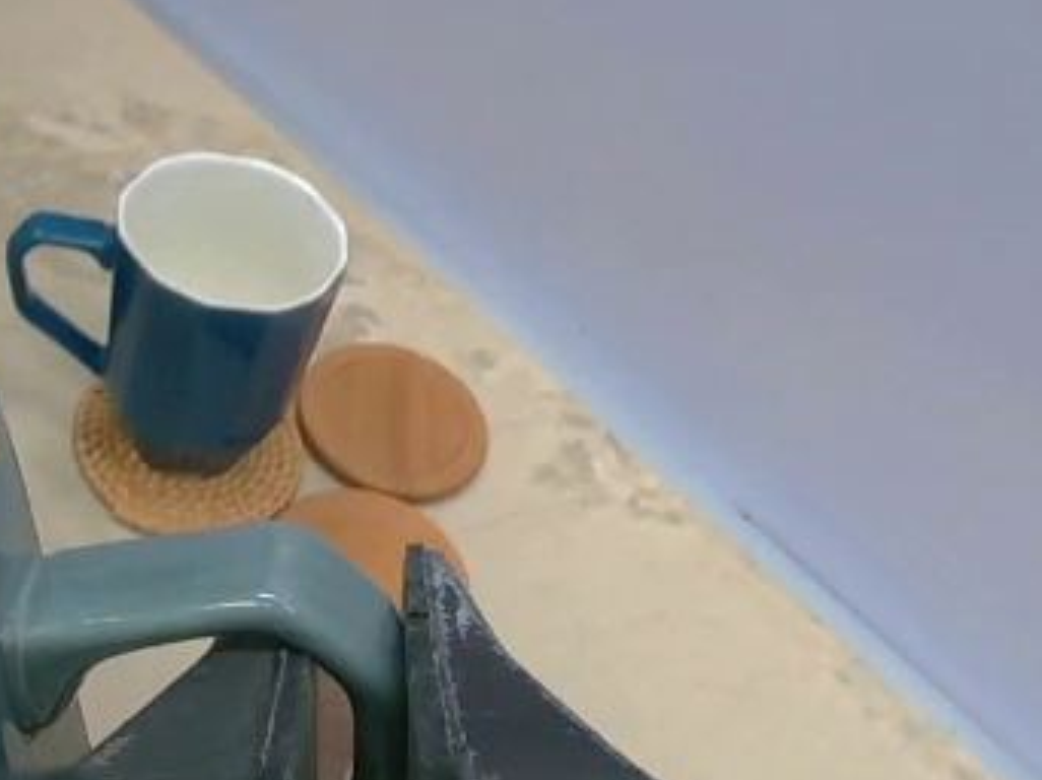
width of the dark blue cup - 0.11 m.
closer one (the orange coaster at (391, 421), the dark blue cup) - The dark blue cup.
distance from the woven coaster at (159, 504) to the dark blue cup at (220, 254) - 0.10 m.
